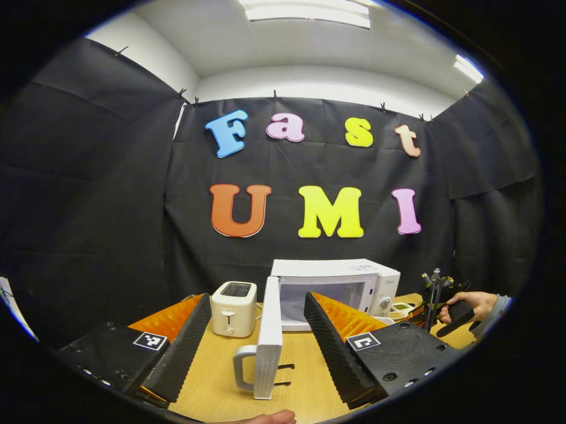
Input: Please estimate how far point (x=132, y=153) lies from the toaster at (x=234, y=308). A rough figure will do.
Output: 0.80 metres
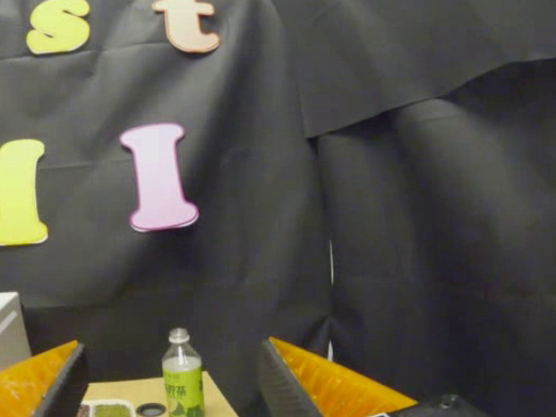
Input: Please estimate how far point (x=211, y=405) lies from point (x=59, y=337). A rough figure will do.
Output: 0.41 metres
